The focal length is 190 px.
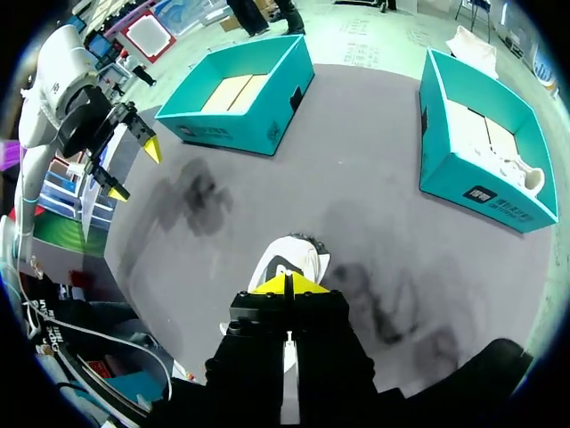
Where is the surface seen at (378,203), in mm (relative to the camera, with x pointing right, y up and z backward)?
(161, 3, -314)

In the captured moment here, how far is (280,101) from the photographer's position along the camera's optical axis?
353mm

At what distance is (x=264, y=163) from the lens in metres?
0.407

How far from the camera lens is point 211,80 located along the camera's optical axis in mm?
532

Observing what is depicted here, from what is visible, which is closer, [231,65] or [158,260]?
[158,260]

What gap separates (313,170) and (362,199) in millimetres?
111

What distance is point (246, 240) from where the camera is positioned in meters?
0.367

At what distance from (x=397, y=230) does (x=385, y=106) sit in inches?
11.32

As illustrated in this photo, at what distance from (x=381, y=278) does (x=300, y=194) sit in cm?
21.5

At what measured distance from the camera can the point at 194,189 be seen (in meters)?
0.452

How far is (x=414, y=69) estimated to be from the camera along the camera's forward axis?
1.226m

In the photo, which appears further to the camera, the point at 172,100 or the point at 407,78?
the point at 172,100

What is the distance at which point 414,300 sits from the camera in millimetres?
244

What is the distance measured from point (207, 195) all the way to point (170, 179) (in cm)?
19.0

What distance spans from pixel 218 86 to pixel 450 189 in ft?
2.493

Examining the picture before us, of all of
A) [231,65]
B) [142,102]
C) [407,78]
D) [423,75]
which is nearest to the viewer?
[423,75]

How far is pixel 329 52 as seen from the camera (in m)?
1.598

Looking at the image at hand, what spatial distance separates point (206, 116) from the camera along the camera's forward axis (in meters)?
0.317

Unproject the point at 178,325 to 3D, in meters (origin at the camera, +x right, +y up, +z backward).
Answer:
(-0.286, -0.312, -0.353)

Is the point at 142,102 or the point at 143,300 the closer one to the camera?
the point at 143,300

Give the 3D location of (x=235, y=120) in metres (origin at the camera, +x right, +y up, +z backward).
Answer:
(-0.096, 0.150, -0.304)

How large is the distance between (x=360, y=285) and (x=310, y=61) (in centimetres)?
54.1

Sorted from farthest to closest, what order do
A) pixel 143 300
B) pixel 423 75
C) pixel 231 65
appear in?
1. pixel 231 65
2. pixel 143 300
3. pixel 423 75
